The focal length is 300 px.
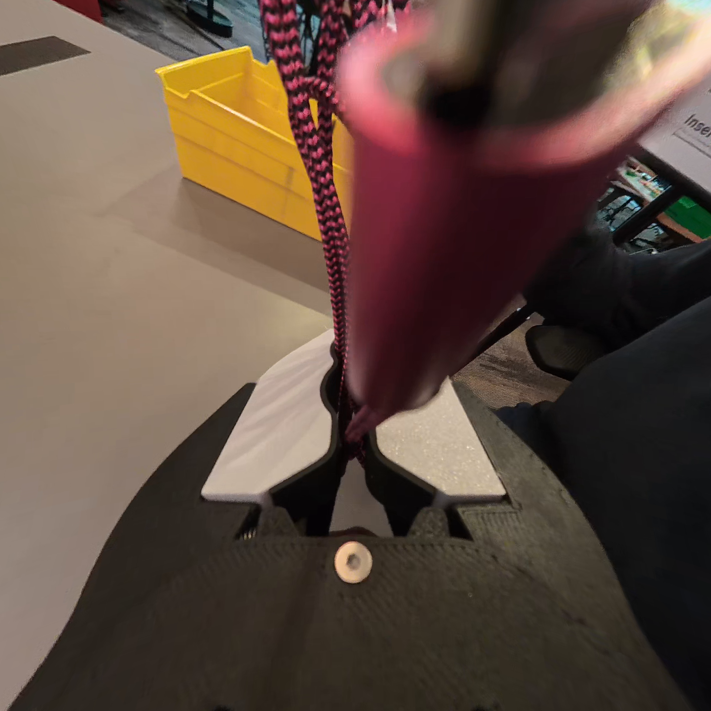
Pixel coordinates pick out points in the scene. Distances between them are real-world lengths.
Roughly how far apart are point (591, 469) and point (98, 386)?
385 mm

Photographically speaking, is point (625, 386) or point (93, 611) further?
point (625, 386)

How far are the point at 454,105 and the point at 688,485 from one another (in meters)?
0.292

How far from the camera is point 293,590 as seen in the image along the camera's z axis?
46 millimetres

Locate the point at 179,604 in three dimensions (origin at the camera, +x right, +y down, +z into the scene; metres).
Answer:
(-0.026, 0.037, 0.044)

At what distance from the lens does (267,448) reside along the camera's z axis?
7.3cm

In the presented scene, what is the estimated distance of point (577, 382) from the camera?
30.7 centimetres

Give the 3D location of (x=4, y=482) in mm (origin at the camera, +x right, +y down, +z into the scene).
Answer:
(-203, 74, 173)

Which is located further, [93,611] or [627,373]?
[627,373]

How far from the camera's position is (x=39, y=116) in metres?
0.340

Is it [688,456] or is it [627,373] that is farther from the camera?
[627,373]

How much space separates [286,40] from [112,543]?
10.5 cm

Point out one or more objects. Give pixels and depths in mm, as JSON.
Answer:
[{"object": "yellow bin", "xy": [238, 134], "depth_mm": 319}]

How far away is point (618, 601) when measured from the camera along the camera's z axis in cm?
4.8

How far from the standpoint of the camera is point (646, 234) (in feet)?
9.643

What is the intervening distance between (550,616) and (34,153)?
0.512 m

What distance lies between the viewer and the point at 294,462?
0.227ft

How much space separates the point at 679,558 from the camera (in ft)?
0.614
